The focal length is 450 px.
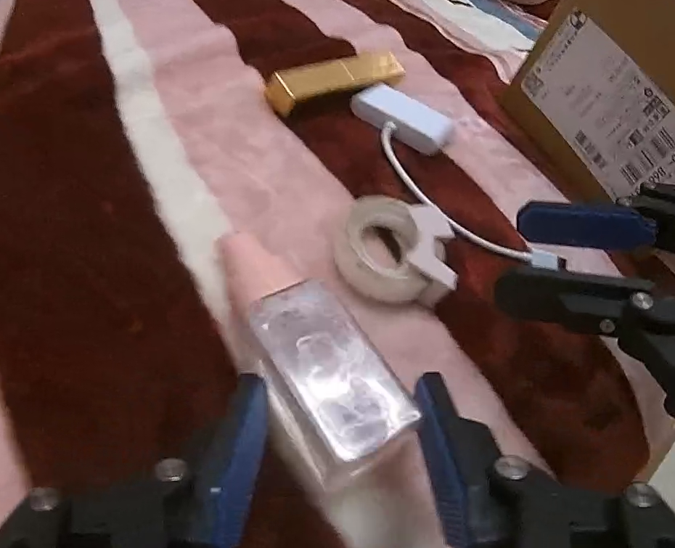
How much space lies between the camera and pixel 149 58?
212 millimetres

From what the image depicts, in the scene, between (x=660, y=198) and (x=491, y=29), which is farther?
(x=491, y=29)

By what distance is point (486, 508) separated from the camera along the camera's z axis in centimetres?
7.1

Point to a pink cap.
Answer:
(255, 268)

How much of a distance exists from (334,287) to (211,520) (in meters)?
0.10

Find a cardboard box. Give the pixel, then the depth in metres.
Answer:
(647, 67), 0.186 metres

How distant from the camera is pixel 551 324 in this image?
0.18 m

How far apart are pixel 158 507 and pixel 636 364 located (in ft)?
0.70

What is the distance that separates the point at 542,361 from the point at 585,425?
0.03 metres

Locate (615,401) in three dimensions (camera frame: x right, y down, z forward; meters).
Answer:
(0.125, 0.058, 0.167)

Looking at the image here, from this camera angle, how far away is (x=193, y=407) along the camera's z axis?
11.9cm

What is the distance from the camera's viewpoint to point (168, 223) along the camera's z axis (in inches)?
6.10

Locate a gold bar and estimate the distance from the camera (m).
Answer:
(334,79), 0.222 m

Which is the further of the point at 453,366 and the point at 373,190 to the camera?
the point at 373,190

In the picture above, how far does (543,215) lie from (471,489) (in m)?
0.13

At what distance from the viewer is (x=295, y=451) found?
0.12 meters

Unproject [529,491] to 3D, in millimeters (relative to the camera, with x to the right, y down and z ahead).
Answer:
(36, 41, 70)

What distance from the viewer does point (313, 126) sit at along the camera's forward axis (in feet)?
0.70

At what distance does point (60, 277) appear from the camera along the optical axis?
12.8 centimetres

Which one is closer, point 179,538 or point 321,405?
point 179,538
